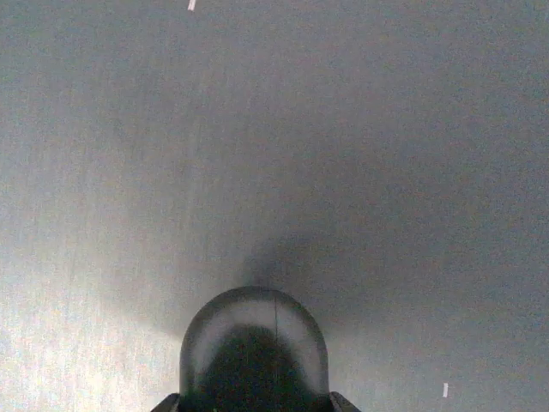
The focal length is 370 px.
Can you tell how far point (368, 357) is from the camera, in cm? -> 13.8 cm
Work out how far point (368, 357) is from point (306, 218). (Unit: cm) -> 5.6 cm
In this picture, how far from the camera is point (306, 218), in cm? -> 13.6 cm
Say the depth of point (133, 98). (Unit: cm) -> 12.9 cm
